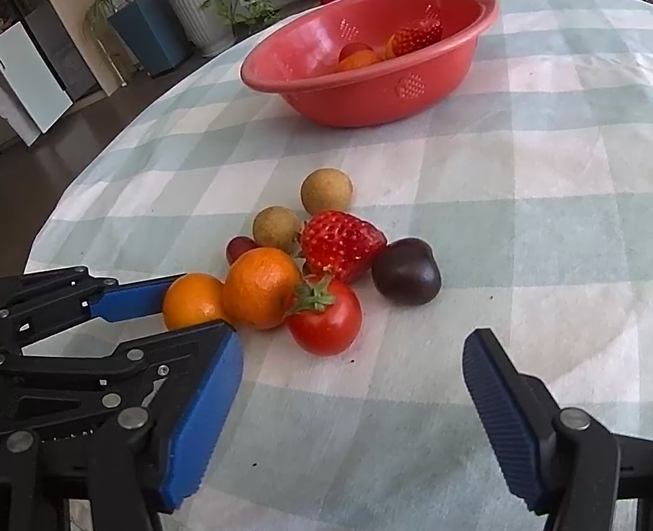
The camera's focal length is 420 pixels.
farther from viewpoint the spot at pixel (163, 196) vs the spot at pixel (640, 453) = The spot at pixel (163, 196).
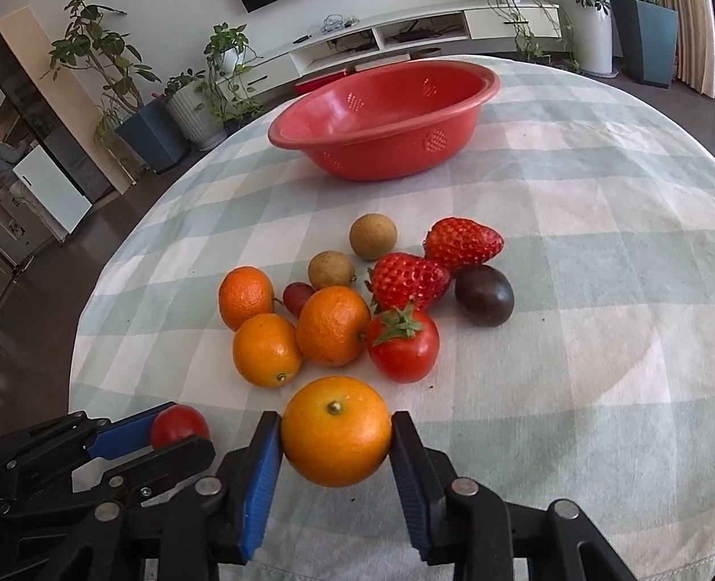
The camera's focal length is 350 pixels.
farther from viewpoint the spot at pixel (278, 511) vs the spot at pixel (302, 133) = The spot at pixel (302, 133).
